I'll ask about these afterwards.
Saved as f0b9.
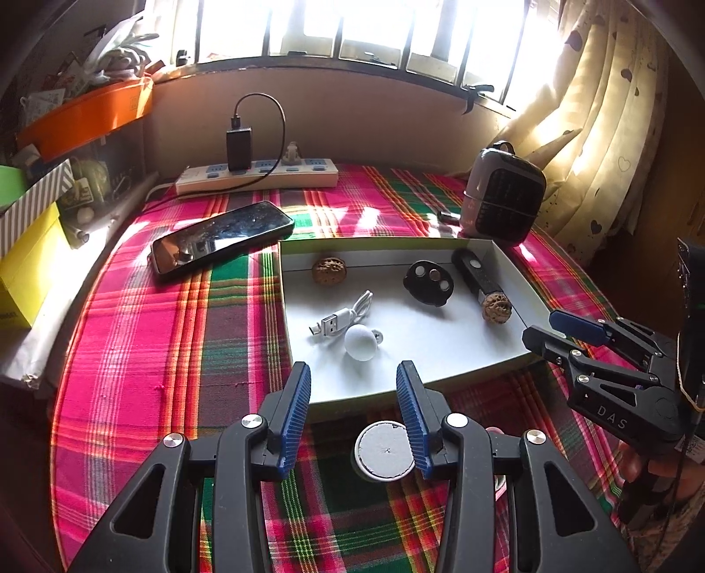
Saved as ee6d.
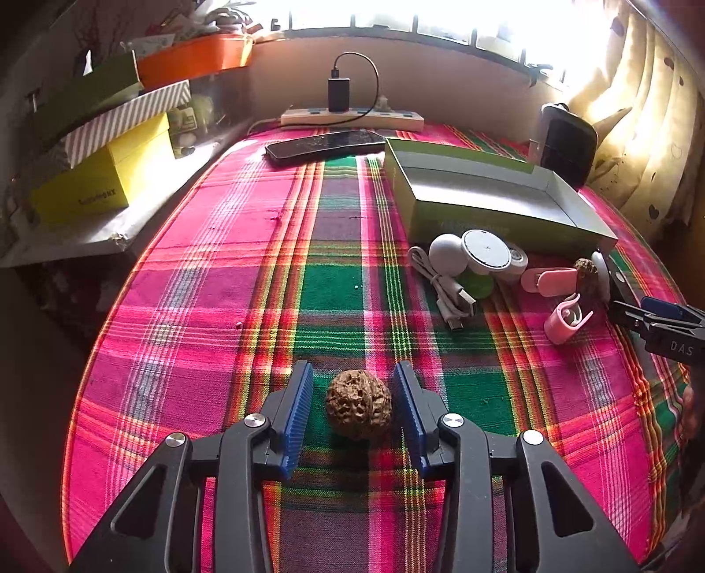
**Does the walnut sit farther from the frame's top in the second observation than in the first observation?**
Yes.

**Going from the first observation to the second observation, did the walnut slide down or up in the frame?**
Down.

